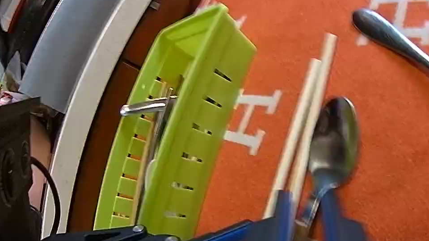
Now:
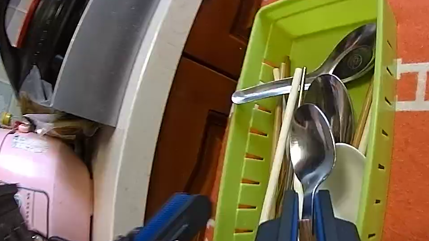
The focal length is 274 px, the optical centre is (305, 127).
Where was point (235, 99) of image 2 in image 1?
[122, 111]
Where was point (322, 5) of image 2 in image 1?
[197, 33]
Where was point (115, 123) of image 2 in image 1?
[65, 111]
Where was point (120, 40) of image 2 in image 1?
[77, 42]
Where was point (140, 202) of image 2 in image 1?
[70, 178]
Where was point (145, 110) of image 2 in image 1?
[81, 105]
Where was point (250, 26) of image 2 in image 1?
hidden
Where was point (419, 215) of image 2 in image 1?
hidden
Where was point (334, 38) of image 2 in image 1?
hidden
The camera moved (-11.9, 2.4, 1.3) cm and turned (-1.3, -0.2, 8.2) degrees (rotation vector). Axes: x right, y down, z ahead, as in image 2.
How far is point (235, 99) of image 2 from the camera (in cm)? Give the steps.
In image 1: (122, 111)
Lens distortion: too large to triangulate
Estimated depth ≈ 20.5 cm
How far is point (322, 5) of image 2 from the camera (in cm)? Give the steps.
In image 1: (197, 33)
Lens distortion: too large to triangulate
Estimated depth ≈ 20.4 cm
